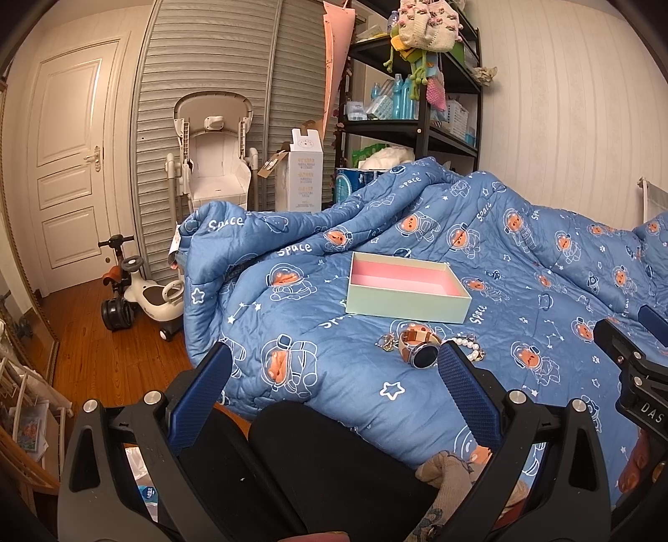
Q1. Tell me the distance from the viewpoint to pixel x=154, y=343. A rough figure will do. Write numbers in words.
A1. One hundred one centimetres.

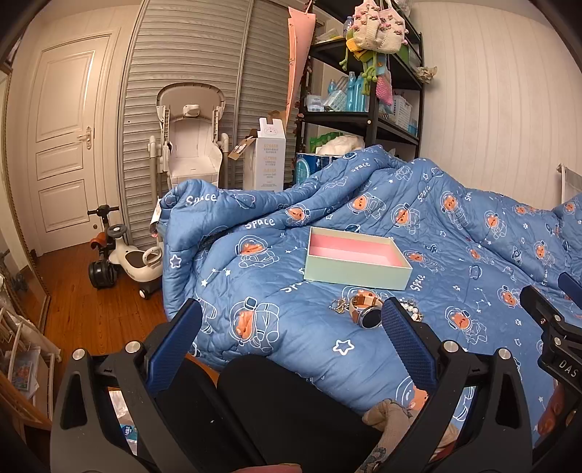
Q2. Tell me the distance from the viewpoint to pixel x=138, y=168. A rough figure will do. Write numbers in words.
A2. One hundred nineteen centimetres.

